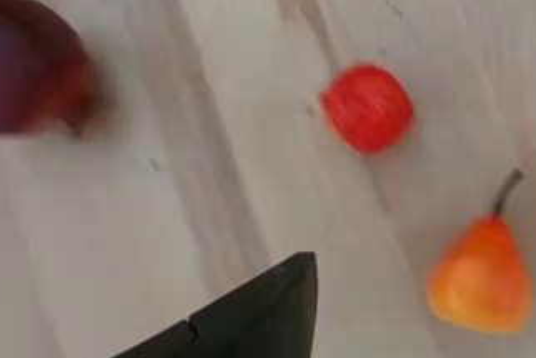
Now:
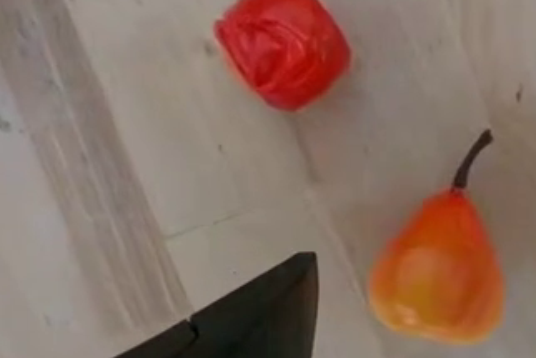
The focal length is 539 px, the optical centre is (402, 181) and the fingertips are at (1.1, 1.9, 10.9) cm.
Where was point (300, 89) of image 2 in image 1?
[378, 140]
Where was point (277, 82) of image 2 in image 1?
[361, 135]
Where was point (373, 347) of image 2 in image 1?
[428, 341]
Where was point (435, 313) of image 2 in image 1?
[477, 311]
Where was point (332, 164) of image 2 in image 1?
[399, 197]
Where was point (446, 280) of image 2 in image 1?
[486, 284]
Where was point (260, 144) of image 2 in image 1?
[345, 181]
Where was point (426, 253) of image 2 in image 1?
[470, 263]
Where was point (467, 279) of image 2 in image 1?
[502, 283]
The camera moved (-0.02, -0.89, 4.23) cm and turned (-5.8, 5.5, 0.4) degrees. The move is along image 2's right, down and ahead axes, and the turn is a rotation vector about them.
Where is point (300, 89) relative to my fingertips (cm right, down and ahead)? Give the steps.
Match in image 1: (378, 140)
Lens distortion: small
Without the rotation = (378, 140) rotated by (5.8, -5.5, -0.4) degrees = (325, 84)
Shift in x = 325 - 300 = 25 px
Pixels from centre = 325 - 402 = -77 px
Depth = (focal length * move right - pixels from centre * move ahead) / shift = (539 * (-0.02) - (-77) * 4.23) / 25 = (-10.78 - (-325.71)) / 25 = 314.93 / 25 = 12.6 cm
Right of the camera = (x - centre x) * depth / focal length = (300 - 402) * 12.6 / 539 = -2.4 cm
Down from the camera = (y - centre y) * depth / focal length = (89 - 181) * 12.6 / 539 = -2.2 cm
From the fingertips = (right, down, depth) - fingertips = (-2.4, -2.2, 12.6) - (1.1, 1.9, 10.9) = (-3.5, -4.1, 1.7) cm
Between the fingers? no
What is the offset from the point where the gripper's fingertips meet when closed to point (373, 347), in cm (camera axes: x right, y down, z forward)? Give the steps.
Match in image 1: (428, 341)
Lens distortion: small
Without the rotation = (428, 341) rotated by (5.8, -5.5, -0.4) degrees = (377, 283)
Shift in y = 283 - 347 = -64 px
Pixels from centre = 283 - 181 = 102 px
Depth = (focal length * move down - pixels from centre * move ahead) / shift = (539 * (-0.89) - 102 * 4.23) / (-64) = (-479.71 - 431.46) / (-64) = -911.17 / (-64) = 14.2 cm
Right of the camera = (x - centre x) * depth / focal length = (373 - 402) * 14.2 / 539 = -0.8 cm
Down from the camera = (y - centre y) * depth / focal length = (347 - 181) * 14.2 / 539 = 4.4 cm
From the fingertips = (right, down, depth) - fingertips = (-0.8, 4.4, 14.2) - (1.1, 1.9, 10.9) = (-1.9, 2.5, 3.3) cm
Between the fingers? no
